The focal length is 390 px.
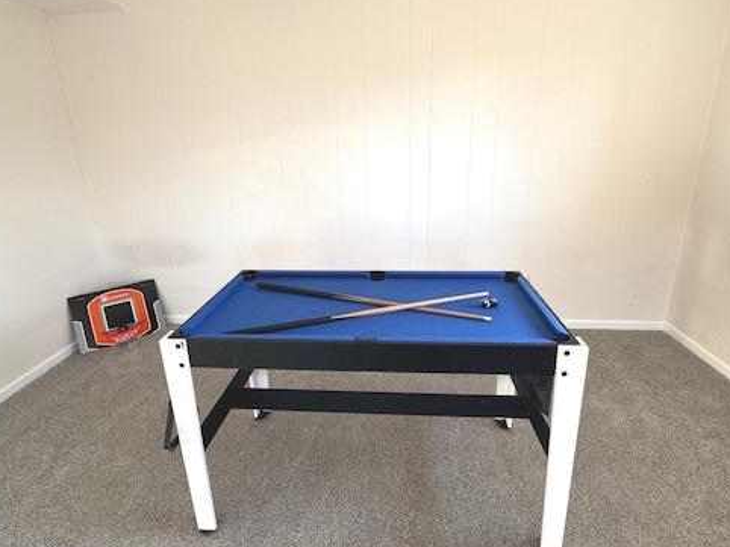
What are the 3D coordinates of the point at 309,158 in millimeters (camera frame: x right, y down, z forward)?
(-372, -793, 2588)

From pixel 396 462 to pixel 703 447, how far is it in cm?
137

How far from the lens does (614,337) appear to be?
2687 millimetres

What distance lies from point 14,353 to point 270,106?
2.11 metres

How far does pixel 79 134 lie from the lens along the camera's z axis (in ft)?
8.67

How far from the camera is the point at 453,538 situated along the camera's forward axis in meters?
1.42

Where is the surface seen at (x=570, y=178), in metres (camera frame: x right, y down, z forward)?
(1.35, -0.63, 2.47)

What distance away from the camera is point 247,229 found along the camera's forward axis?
2.81m

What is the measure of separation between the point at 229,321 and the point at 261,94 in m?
1.72

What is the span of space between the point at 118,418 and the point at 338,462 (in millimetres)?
1193

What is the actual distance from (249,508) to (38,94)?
269cm

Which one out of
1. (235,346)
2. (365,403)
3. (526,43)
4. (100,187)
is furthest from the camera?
(100,187)

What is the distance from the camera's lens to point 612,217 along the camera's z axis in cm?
253

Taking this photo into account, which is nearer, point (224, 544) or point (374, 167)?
point (224, 544)

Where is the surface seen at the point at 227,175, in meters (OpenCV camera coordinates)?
(-0.95, -0.70, 2.68)

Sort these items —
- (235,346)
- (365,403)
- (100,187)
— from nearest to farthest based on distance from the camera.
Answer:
(235,346)
(365,403)
(100,187)

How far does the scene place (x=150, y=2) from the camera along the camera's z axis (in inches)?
92.9

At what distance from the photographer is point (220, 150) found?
262cm

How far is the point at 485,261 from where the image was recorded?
2.72 metres

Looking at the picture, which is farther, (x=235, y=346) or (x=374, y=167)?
(x=374, y=167)

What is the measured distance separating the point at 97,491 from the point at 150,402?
1.87 ft

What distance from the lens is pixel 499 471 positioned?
5.52 ft

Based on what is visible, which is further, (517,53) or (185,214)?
(185,214)
